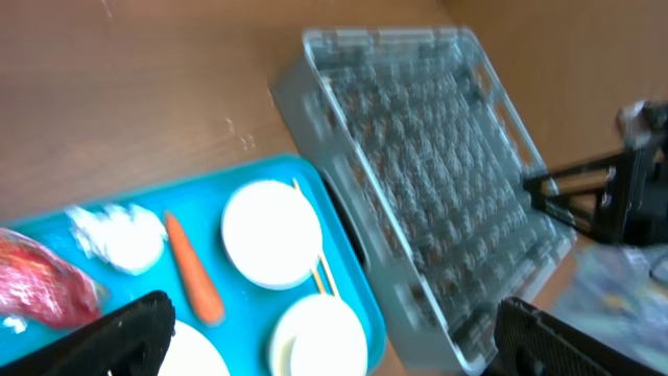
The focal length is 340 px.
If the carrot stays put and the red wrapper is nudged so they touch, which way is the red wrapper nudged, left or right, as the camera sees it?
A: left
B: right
B
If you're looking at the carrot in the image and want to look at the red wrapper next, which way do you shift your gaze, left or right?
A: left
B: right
A
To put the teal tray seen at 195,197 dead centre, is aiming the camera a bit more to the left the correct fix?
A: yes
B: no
A
